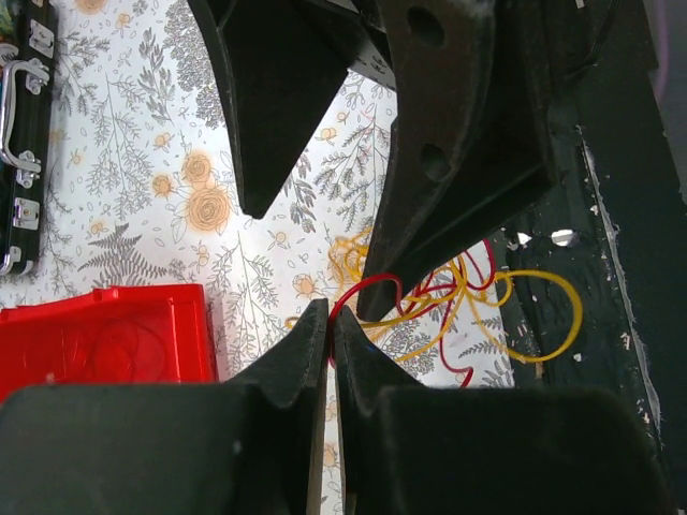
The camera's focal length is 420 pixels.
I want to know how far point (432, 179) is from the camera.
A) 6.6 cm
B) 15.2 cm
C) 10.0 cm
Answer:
C
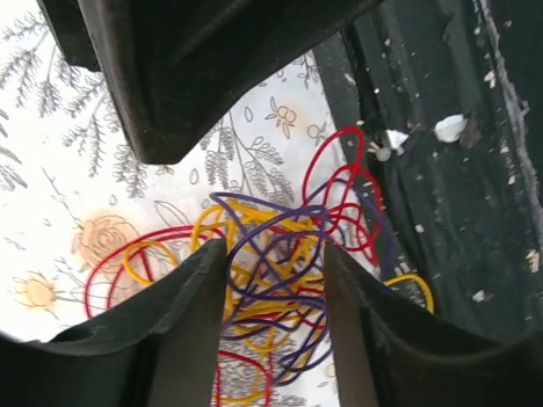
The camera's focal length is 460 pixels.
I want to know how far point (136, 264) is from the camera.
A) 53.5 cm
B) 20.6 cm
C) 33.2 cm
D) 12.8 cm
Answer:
B
